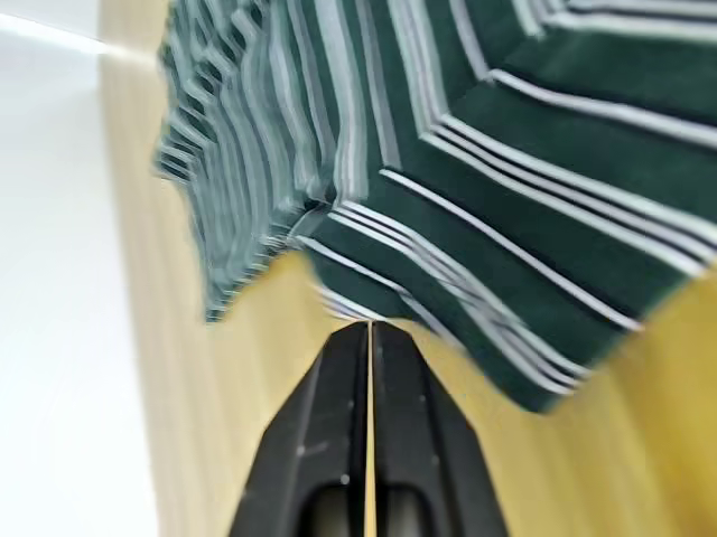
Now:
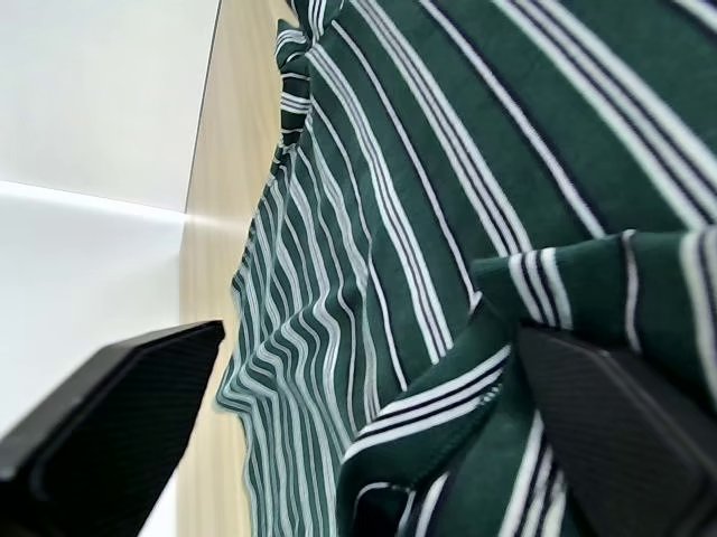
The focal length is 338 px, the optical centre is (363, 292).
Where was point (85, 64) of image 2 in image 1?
out of view
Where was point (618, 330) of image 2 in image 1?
on the gripper
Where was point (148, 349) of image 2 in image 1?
on the gripper
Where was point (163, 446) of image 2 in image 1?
on the gripper
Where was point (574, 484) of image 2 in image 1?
on the gripper
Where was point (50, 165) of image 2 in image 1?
out of view
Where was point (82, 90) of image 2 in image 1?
out of view
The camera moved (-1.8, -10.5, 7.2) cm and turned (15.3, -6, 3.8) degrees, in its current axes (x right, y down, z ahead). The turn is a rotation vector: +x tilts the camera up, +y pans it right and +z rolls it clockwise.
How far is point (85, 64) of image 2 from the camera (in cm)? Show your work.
Same point in image 1: out of view, so can't triangulate
Depth ≈ 60.7 cm
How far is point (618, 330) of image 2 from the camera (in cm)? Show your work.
Same point in image 1: it moves with the camera, so can't triangulate
Depth ≈ 6.3 cm
